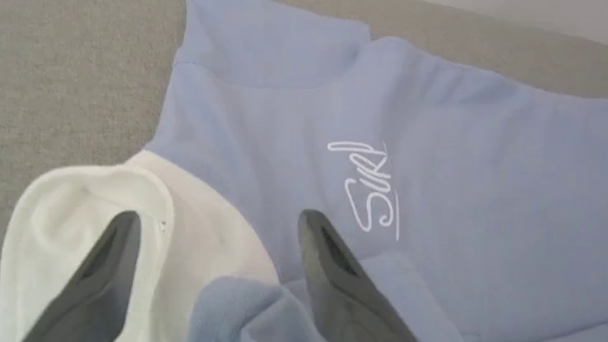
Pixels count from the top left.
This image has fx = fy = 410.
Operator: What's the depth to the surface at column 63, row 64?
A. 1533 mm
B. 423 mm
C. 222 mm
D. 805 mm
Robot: C.
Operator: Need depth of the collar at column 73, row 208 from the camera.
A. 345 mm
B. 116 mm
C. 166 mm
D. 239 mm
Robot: C.
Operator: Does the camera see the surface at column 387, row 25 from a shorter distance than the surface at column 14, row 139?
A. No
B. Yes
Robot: A.
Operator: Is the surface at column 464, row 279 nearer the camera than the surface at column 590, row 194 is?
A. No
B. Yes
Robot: B.
